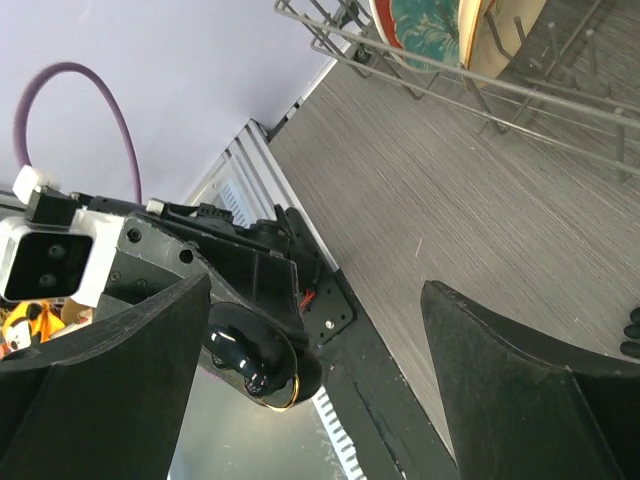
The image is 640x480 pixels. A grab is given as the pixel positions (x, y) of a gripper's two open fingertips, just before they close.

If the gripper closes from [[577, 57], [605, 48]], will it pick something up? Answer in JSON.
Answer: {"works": true}

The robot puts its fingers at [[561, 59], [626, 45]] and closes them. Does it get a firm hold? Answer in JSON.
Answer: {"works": false, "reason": "blocked"}

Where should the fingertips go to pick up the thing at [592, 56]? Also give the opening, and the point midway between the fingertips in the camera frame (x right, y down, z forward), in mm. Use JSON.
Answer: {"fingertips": [[573, 58], [609, 46]], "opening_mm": 28, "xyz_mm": [260, -180, 373]}

